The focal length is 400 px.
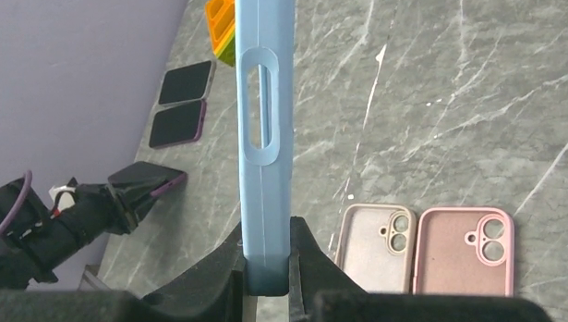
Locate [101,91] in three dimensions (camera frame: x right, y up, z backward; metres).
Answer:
(-0.347, 0.132, -0.766)

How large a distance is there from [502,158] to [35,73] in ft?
2.359

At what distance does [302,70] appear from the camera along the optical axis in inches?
20.90

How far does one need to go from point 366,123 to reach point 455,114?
0.096m

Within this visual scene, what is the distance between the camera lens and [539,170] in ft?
1.020

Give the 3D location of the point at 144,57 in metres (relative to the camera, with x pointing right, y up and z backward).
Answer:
(-0.281, 0.207, -0.817)

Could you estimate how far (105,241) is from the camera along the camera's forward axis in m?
0.799

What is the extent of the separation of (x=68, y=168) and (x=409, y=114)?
0.626 m

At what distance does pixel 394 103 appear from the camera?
1.377ft

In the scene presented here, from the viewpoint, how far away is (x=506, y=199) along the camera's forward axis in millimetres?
321

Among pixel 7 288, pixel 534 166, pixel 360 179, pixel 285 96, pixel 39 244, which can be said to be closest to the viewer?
pixel 285 96

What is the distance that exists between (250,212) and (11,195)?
507 millimetres

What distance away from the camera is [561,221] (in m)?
0.291

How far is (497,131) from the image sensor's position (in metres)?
0.341

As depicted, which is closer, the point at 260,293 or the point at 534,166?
the point at 260,293

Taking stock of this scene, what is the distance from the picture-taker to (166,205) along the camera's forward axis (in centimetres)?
65.9

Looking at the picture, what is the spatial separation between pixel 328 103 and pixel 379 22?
10.8cm

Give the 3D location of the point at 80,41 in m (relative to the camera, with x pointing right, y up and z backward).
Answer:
(-0.367, 0.216, -0.732)

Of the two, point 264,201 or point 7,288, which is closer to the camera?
point 264,201

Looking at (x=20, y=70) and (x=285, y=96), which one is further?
(x=20, y=70)

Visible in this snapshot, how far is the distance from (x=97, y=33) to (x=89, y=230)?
1.302ft

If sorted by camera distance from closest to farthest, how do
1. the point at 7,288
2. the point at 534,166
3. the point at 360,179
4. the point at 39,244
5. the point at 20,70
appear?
the point at 534,166, the point at 360,179, the point at 7,288, the point at 39,244, the point at 20,70

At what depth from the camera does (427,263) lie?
34.5 cm
